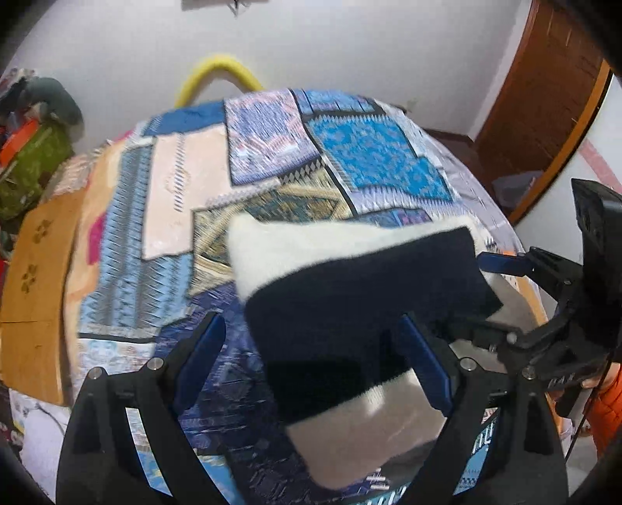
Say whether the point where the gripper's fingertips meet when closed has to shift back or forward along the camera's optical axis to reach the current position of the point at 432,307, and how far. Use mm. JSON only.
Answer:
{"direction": "forward", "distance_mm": 21}

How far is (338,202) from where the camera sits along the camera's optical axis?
1.076 ft

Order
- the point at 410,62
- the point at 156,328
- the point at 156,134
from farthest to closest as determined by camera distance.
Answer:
the point at 410,62 → the point at 156,134 → the point at 156,328

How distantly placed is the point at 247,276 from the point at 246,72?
1.233 meters

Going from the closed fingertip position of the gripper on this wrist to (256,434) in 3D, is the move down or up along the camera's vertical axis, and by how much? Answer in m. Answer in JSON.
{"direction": "down", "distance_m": 0.119}

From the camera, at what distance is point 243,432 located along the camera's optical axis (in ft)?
0.499

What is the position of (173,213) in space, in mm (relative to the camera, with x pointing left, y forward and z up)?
(238, 358, 65)

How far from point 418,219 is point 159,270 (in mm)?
385

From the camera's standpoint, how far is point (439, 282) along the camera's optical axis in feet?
0.544

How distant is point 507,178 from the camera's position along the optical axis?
124.1 centimetres

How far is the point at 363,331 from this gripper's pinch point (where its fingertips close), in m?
0.039

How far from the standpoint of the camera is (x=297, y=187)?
1.227 feet

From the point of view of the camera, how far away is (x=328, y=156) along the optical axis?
1.286 feet

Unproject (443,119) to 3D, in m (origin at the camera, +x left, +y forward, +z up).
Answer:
(-1.097, 1.559, 1.100)

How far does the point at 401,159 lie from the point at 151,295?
1.731ft

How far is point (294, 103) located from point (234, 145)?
185 mm

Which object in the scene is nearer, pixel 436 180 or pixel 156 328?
pixel 156 328

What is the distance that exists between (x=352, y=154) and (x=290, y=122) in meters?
0.160

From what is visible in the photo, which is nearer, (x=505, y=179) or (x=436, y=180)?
(x=436, y=180)

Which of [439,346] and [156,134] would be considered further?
[156,134]

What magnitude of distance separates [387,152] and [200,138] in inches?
15.88

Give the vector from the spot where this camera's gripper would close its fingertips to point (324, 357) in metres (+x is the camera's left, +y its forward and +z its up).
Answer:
(-0.008, 0.006, -0.031)

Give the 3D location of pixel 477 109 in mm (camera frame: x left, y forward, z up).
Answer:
(-1492, 1484, 1274)

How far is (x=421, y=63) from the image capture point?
1084 millimetres

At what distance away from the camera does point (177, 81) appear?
0.847m

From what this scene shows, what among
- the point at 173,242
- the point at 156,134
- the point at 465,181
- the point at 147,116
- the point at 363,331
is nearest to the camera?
the point at 363,331

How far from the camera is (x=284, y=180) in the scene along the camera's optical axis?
0.396m
